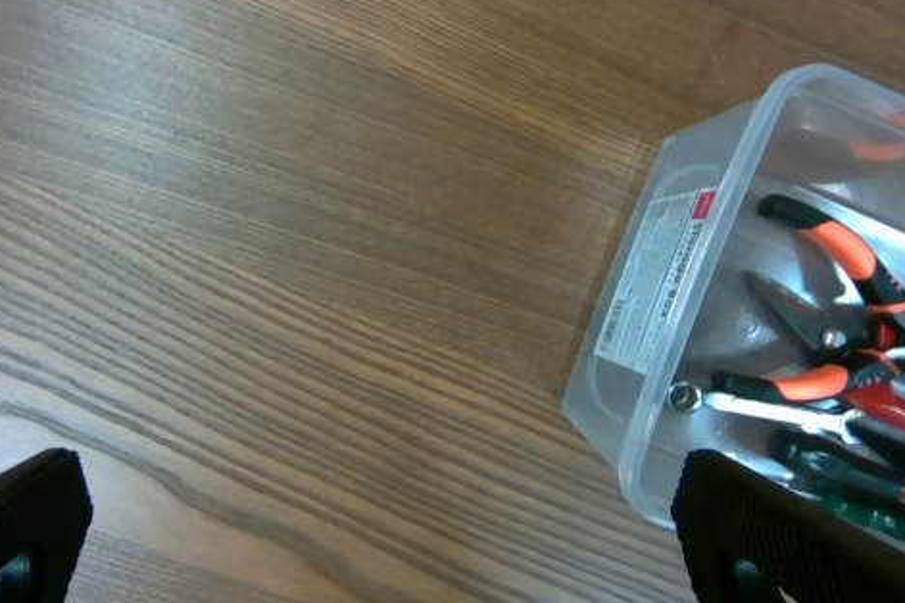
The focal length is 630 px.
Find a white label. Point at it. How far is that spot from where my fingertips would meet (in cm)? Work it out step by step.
Where the fingertips would meet: at (380, 480), depth ~ 9.5 cm
White label: at (675, 217), depth ~ 26.3 cm
Forward = object depth - fingertip depth = 26.3 - 9.5 = 16.8 cm
Right of the fingertips ~ 12.3 cm
Down from the fingertips ~ -5.2 cm
Distance = sqrt(forward**2 + right**2 + down**2) = sqrt(16.8**2 + 12.3**2 + (-5.2)**2) = 21.5 cm
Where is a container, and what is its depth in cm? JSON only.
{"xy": [832, 143], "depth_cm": 33.3}
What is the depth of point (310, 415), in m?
0.318
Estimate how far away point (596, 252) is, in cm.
32.7
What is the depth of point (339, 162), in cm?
31.3
